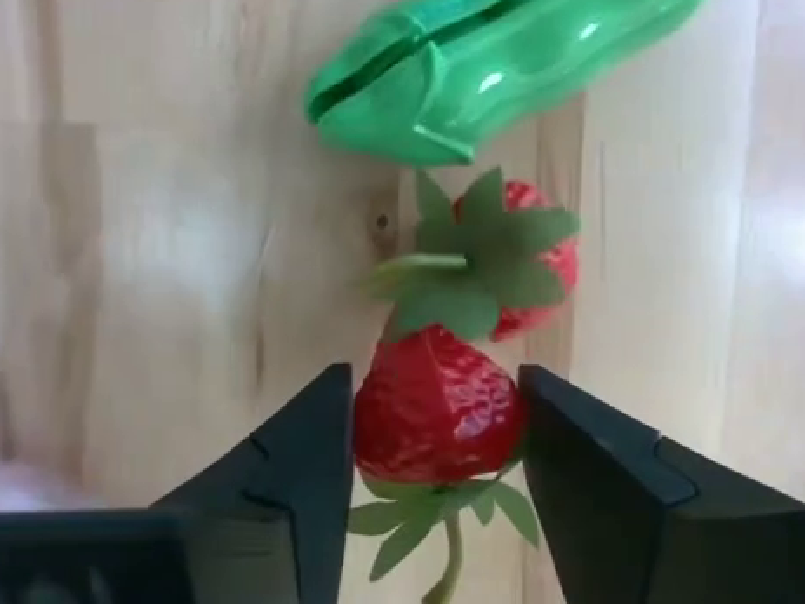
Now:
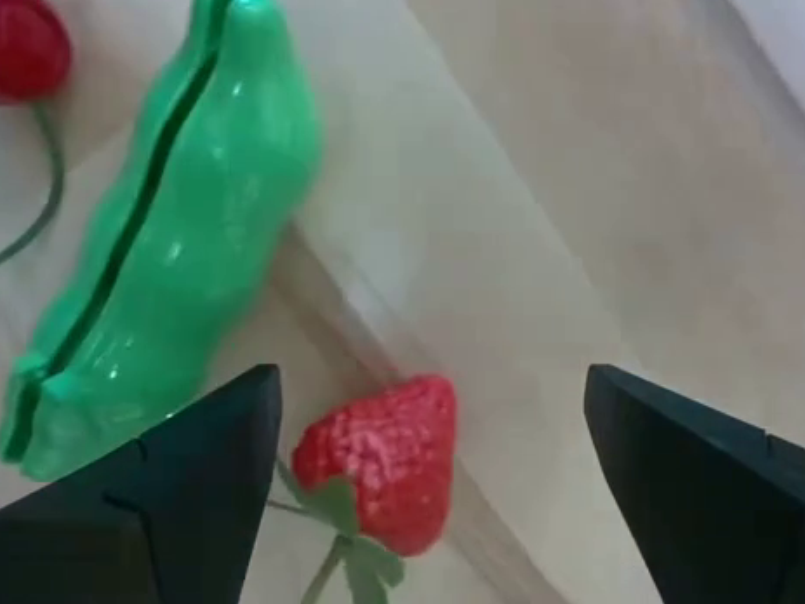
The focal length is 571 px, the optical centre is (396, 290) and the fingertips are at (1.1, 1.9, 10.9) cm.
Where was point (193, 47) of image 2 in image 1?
out of view
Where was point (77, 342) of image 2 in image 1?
[457, 36]
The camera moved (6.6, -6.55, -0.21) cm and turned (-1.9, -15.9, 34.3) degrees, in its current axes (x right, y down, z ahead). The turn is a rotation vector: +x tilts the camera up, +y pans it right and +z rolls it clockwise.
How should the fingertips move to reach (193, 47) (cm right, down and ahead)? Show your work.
Same point in image 1: out of view, so can't triangulate
Estimated depth ~ 9.2 cm
Right of the camera = (x - centre x) * depth / focal length = (193 - 396) * 9.2 / 571 = -3.3 cm
Down from the camera = (y - centre y) * depth / focal length = (47 - 290) * 9.2 / 571 = -3.9 cm
From the fingertips = (right, down, depth) - fingertips = (-3.3, -3.9, 9.2) - (1.1, 1.9, 10.9) = (-4.4, -5.8, -1.7) cm
Between the fingers? no
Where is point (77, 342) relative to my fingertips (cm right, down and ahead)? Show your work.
Same point in image 1: (457, 36)
Lens distortion: small
Without the rotation = (457, 36) rotated by (1.9, 15.9, -34.3) degrees = (446, -31)
Disparity in y = -31 - 342 = -373 px
Pixels from centre = -31 - 290 = -321 px
Depth = (focal length * move down - pixels from centre * move ahead) / disparity = (571 * (-6.55) - (-321) * (-0.21)) / (-373) = (-3740.05 - 67.41) / (-373) = -3807.46 / (-373) = 10.2 cm
Right of the camera = (x - centre x) * depth / focal length = (77 - 396) * 10.2 / 571 = -5.7 cm
Down from the camera = (y - centre y) * depth / focal length = (342 - 290) * 10.2 / 571 = 0.9 cm
From the fingertips = (right, down, depth) - fingertips = (-5.7, 0.9, 10.2) - (1.1, 1.9, 10.9) = (-6.8, -1.0, -0.7) cm
Between the fingers? no
